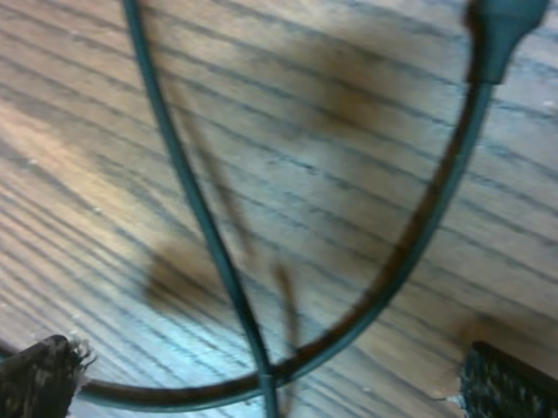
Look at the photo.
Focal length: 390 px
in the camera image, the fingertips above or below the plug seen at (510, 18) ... below
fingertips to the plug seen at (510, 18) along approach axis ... 1.4cm
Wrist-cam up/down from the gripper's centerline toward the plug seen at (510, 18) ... up
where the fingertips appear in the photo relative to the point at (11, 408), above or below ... above
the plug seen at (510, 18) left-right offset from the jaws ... right by 4.6cm
